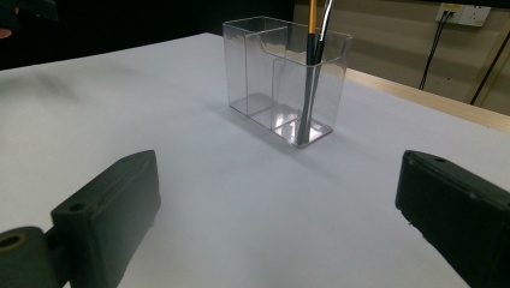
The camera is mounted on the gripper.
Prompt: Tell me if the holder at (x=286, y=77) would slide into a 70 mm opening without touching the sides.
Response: no

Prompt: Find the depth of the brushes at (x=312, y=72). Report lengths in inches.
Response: Roughly 8.4 in from the viewpoint.

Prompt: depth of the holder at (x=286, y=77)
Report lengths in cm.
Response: Looks like 23.3 cm.

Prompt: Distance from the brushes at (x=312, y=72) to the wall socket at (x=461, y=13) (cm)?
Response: Estimated: 127.4 cm.

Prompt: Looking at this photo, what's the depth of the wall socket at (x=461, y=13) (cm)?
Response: 107.2 cm from the camera.

